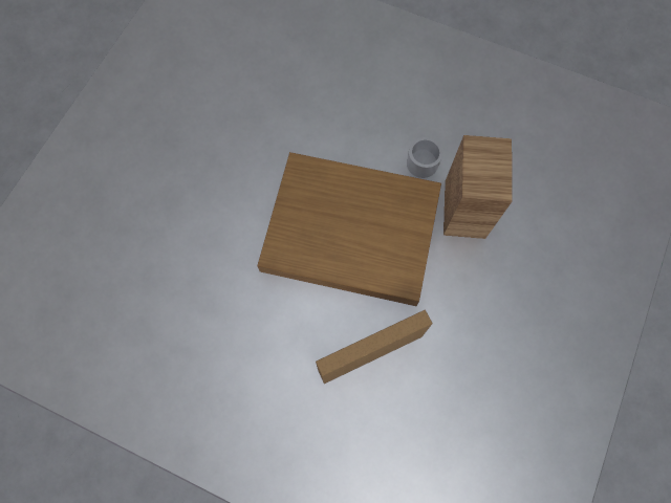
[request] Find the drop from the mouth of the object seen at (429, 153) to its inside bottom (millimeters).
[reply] 27 mm
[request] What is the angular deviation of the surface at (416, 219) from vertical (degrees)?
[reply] 90°
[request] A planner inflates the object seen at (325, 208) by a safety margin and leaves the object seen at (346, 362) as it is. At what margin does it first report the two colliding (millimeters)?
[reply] 24 mm
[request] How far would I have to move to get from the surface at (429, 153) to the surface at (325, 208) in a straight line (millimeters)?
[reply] 173 mm
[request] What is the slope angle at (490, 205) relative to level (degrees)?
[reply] 90°
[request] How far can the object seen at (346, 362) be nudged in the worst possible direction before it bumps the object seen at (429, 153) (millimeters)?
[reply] 208 mm
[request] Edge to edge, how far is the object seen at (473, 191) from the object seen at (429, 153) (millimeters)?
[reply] 18 mm
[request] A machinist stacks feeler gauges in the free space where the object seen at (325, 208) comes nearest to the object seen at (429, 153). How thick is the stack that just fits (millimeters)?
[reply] 15 mm
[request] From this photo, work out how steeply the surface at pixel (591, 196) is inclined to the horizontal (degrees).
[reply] 0°
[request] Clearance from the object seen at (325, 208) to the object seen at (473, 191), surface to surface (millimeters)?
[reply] 9 mm
